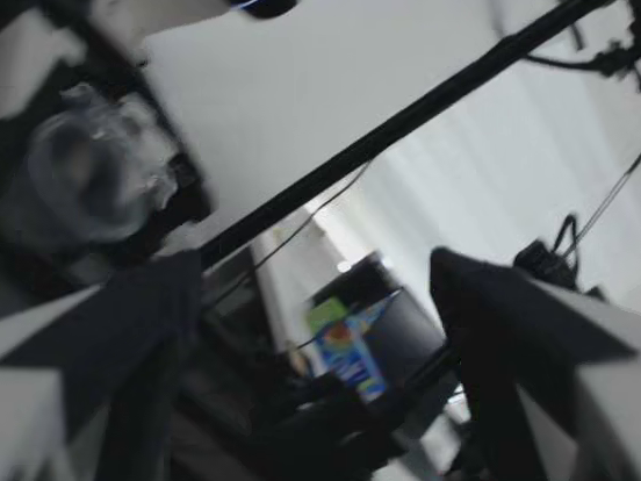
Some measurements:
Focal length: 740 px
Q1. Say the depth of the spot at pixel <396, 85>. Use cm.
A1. around 97.1 cm

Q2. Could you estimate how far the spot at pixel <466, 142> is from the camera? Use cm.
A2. around 153.9 cm

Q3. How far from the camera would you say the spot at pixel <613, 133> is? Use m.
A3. around 1.583 m

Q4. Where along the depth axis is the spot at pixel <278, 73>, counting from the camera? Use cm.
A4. around 90.0 cm

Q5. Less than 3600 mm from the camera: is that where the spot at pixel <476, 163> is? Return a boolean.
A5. true

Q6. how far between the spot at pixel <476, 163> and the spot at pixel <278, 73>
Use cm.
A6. around 78.4 cm

